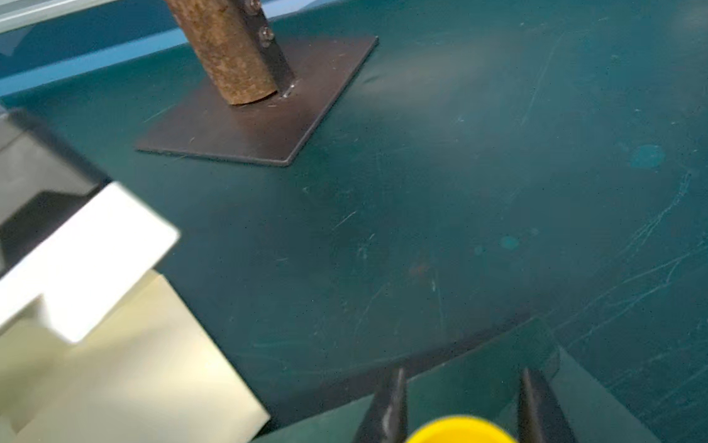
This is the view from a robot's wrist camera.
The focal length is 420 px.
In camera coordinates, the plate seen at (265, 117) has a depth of 13.6 inches.
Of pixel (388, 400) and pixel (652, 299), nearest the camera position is pixel (388, 400).
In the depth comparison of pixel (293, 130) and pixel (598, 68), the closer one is pixel (598, 68).
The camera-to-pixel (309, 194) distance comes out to 11.0 inches.
